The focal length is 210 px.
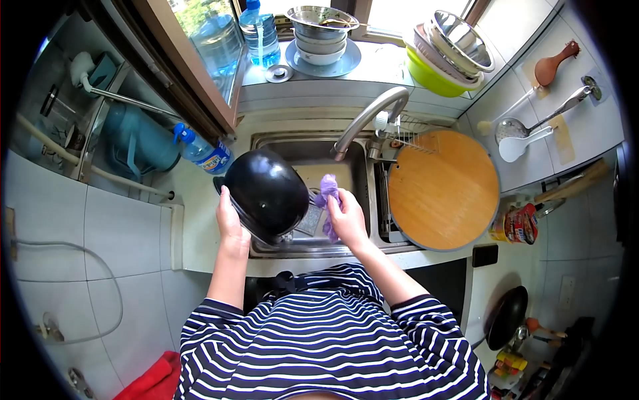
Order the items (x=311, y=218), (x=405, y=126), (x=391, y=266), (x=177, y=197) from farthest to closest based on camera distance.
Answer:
(x=311, y=218), (x=177, y=197), (x=405, y=126), (x=391, y=266)

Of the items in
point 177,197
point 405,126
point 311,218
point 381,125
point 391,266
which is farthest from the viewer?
point 311,218

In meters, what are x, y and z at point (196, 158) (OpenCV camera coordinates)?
(-0.344, -0.103, 0.514)

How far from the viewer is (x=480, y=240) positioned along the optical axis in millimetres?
577

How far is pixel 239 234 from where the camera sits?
1.144 feet

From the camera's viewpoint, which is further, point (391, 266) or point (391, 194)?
point (391, 194)

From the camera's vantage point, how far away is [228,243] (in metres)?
0.328

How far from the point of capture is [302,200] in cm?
46.3

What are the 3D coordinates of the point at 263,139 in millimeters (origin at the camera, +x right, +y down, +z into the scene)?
(-181, -194, 693)

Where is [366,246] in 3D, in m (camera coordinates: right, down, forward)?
(0.094, 0.095, 0.355)

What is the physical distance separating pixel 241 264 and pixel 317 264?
278mm

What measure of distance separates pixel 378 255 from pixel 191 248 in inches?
23.42

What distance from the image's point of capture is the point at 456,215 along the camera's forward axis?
0.530 metres

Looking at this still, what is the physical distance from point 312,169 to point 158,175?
2.156 feet

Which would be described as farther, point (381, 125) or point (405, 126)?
point (405, 126)

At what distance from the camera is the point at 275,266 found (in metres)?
0.589

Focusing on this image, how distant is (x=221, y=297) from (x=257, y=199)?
8.15 inches

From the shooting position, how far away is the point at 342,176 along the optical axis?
2.719ft

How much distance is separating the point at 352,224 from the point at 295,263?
0.287 metres

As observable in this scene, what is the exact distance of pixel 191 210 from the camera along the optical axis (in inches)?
24.09

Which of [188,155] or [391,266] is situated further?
[188,155]

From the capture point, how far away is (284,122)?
2.167 feet

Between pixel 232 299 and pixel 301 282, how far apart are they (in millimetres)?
178
